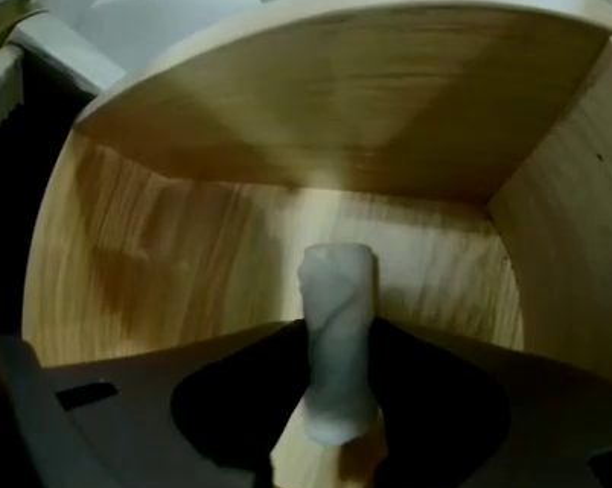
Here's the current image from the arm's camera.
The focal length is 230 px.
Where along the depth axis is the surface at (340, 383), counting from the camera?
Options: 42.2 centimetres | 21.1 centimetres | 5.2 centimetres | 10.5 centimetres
10.5 centimetres

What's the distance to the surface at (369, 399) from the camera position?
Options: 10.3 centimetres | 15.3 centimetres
10.3 centimetres

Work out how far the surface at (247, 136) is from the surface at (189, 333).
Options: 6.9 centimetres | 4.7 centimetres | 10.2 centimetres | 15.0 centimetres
15.0 centimetres

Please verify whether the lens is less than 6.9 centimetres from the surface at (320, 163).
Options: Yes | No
No

